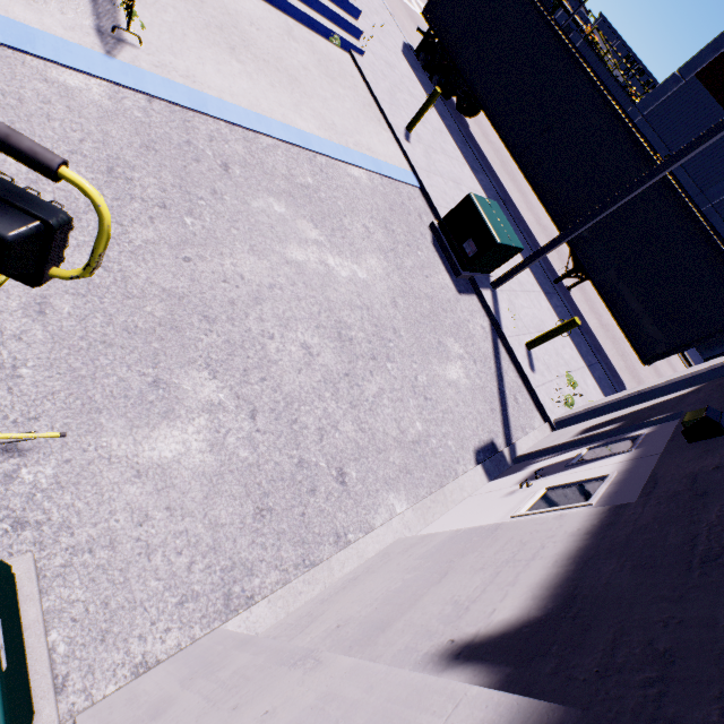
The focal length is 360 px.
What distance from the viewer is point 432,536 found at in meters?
3.68

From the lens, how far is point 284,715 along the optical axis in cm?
137

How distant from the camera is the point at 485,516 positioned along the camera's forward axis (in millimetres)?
3912

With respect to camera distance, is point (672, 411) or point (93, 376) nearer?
point (93, 376)

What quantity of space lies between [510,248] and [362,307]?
432 centimetres

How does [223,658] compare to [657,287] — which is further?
[657,287]

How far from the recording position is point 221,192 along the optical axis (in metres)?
5.04

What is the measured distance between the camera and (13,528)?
2.48 meters

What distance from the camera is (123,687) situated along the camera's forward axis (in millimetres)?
2416

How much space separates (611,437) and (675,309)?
7.16m

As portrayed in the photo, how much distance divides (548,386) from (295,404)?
640cm

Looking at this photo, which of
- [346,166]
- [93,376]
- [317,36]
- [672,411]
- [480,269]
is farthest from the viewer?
[317,36]

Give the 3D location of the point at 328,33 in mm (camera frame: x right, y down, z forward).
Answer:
(-901, -8872, 9773)

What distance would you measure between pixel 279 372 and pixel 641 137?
11978 mm

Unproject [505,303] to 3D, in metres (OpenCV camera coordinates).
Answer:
(3.51, -1.43, 8.87)

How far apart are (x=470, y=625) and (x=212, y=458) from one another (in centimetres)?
257

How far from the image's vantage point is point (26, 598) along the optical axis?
227 cm

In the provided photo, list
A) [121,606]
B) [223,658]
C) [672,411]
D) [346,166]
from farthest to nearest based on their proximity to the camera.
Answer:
1. [346,166]
2. [672,411]
3. [121,606]
4. [223,658]

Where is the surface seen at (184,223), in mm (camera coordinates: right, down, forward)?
(-2178, -1705, 4453)

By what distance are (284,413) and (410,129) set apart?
375 inches

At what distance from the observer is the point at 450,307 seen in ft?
24.6

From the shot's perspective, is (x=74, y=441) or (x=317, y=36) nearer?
(x=74, y=441)

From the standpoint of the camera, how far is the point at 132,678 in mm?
2508
